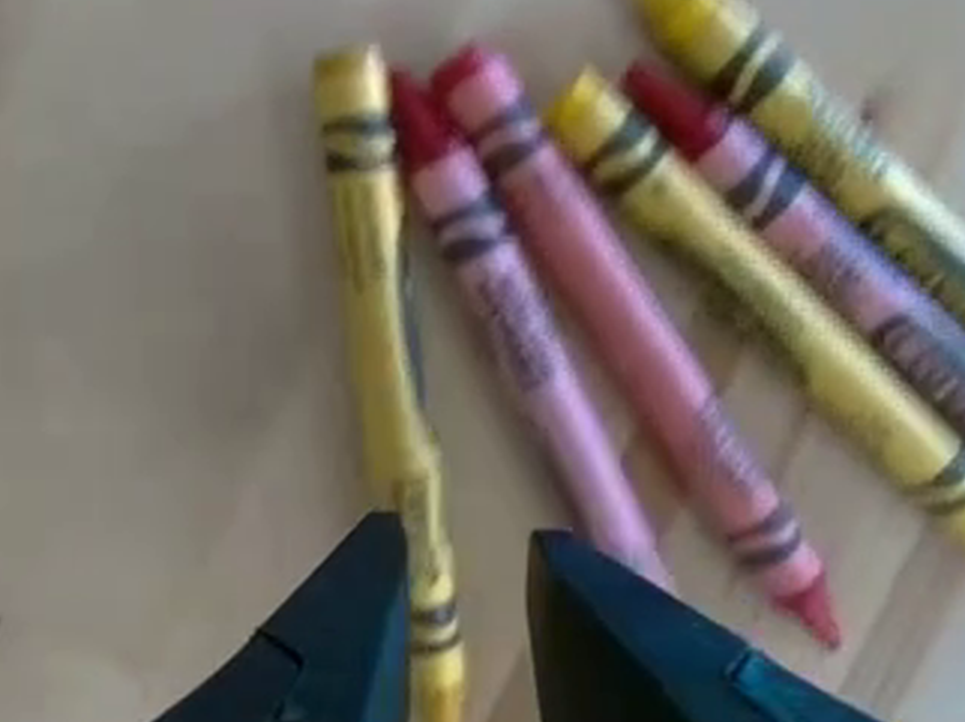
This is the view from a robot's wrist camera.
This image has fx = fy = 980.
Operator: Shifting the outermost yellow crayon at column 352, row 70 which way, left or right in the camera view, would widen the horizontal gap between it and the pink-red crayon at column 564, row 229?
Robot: Left.
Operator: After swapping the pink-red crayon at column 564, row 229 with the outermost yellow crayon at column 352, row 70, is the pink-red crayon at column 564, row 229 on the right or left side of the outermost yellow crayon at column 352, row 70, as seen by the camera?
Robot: Left.
